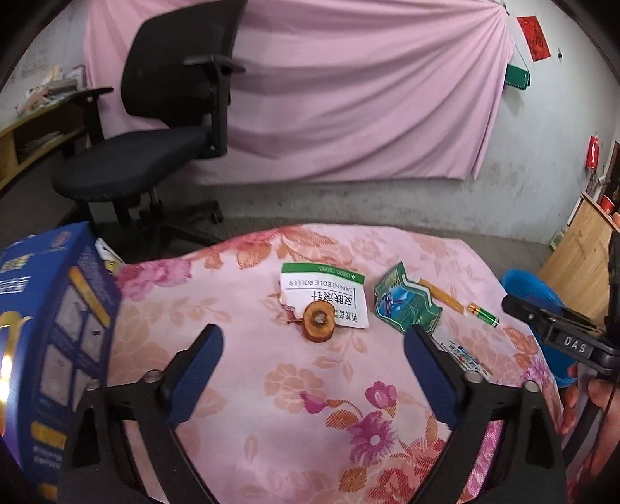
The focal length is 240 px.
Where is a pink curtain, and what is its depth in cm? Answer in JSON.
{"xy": [349, 85], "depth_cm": 71.8}
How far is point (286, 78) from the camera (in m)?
0.66
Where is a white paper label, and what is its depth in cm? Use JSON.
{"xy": [329, 291], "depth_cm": 18.4}
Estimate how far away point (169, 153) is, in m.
0.38
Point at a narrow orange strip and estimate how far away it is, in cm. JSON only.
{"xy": [442, 297], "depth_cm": 23.0}
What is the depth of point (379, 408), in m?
0.12
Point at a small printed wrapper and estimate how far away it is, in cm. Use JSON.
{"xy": [465, 357], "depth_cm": 16.1}
